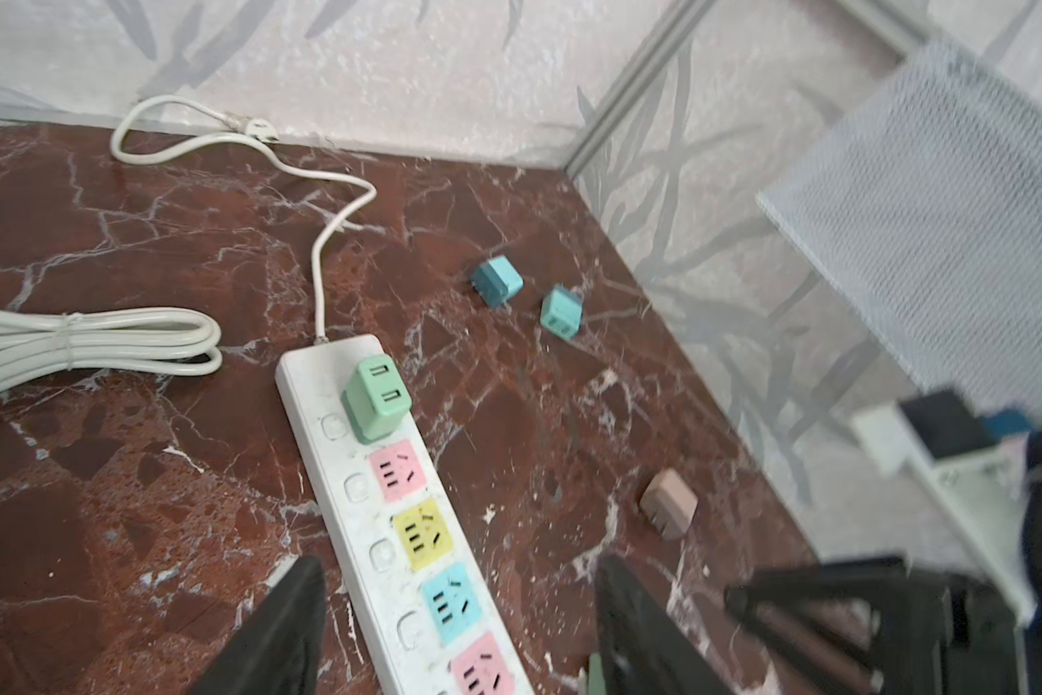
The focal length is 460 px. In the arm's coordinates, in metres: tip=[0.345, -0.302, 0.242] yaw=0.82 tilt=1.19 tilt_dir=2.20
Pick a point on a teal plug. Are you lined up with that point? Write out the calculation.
Teal plug: pixel (375, 398)
Where the gripper would land if lowered vertically: (280, 673)
Error right in the image ≈ 0.016 m
Error up in the image ≈ 0.127 m
Image right, in the arm's axes = (cos(yaw), sin(yaw)) = (cos(0.82), sin(0.82)) = (0.682, 0.731)
Image up, in the arm's axes = (-sin(yaw), cos(yaw)) = (-0.731, 0.682)
Move = error right × image right + error up × image up = 0.016 × (0.682, 0.731) + 0.127 × (-0.731, 0.682) = (-0.082, 0.098) m
Target = tip + move = (0.345, -0.302) + (-0.082, 0.098) = (0.263, -0.204) m
Distance to move = √((-0.082)² + 0.098²) = 0.128 m
Lined up (within 0.02 m)? 0.128 ≥ 0.02, so no
